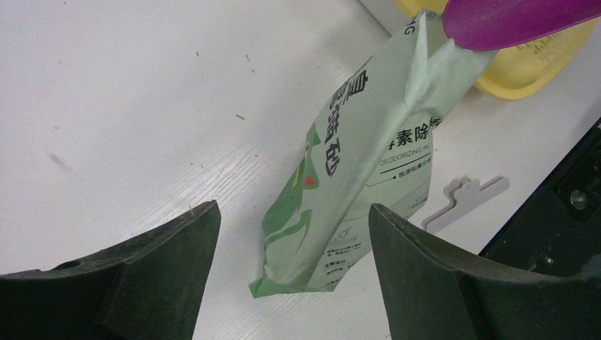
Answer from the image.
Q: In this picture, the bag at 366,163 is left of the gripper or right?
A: I'd say right.
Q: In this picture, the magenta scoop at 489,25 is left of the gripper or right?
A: I'd say right.
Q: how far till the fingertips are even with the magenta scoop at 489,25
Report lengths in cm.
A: 12.4 centimetres in the pointing direction.
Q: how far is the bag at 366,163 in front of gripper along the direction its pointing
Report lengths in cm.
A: 2.8 centimetres or so.
